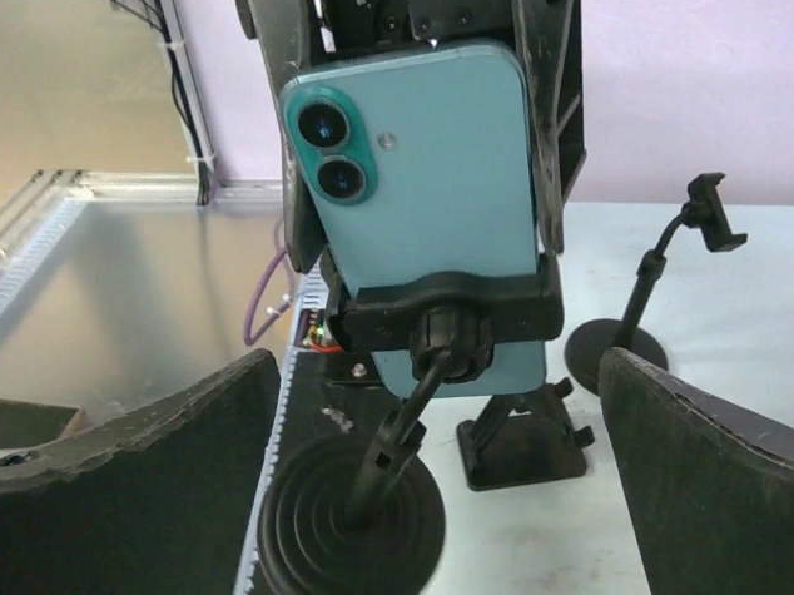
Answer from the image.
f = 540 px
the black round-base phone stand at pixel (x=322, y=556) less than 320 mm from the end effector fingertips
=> yes
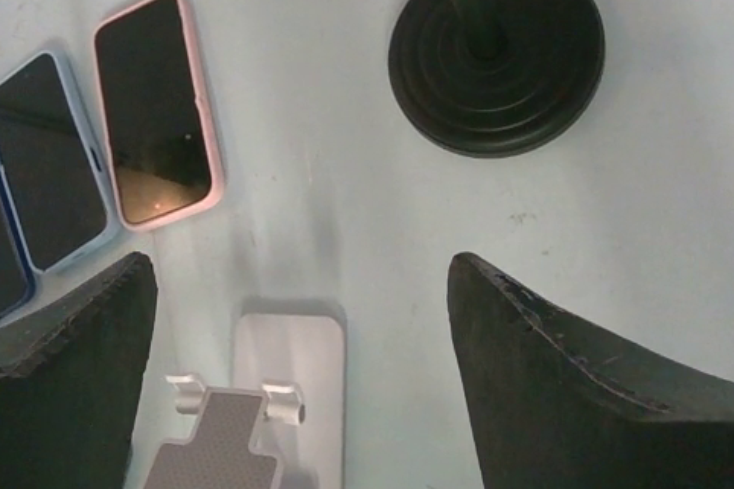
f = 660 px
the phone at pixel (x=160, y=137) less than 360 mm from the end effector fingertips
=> yes
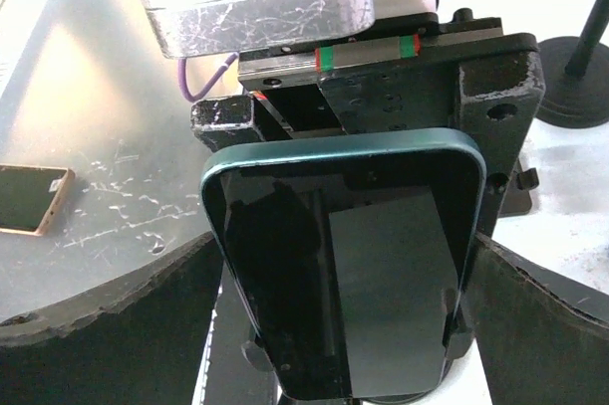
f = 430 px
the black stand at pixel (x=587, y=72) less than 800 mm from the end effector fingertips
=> yes
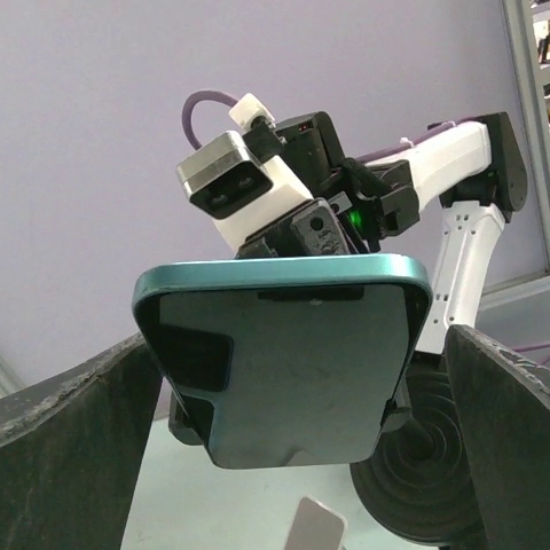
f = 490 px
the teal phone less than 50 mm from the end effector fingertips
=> yes
